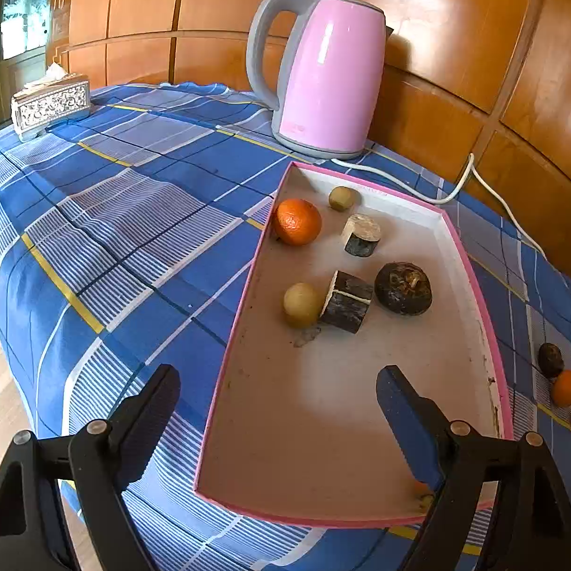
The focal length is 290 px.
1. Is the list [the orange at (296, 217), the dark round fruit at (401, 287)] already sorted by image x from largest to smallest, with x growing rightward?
No.
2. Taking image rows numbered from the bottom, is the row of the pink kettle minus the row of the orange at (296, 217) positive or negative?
Positive.
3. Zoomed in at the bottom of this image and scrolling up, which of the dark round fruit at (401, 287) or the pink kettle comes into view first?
The dark round fruit.
